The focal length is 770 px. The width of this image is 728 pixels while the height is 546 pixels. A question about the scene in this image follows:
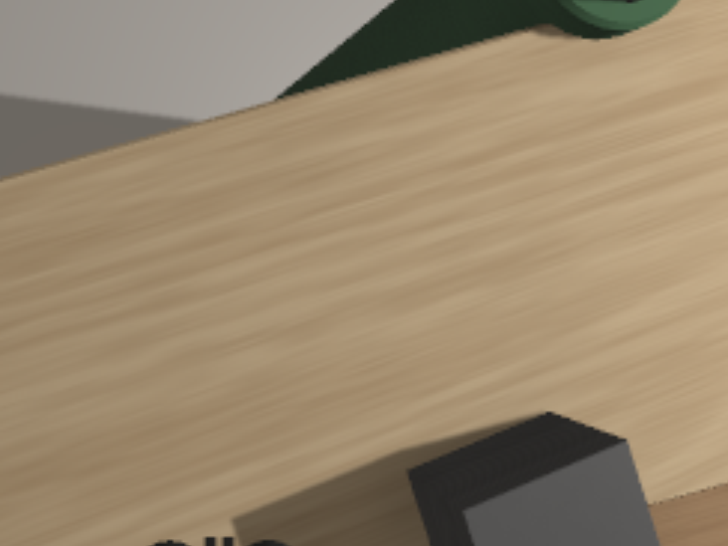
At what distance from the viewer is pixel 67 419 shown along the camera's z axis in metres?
0.33

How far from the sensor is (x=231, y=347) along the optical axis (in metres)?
0.35

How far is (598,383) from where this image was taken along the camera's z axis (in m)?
0.41

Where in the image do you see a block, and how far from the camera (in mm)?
[535,520], 337 mm

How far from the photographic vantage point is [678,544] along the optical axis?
431 millimetres
